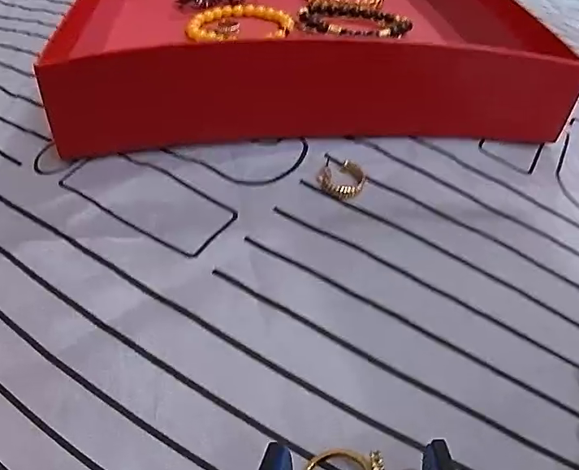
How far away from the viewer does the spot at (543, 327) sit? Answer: 157mm
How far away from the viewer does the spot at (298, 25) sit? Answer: 297mm
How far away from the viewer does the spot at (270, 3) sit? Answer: 325mm
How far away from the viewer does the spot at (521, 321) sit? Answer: 159mm
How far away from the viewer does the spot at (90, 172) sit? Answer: 196mm
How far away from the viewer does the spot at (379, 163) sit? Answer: 207mm
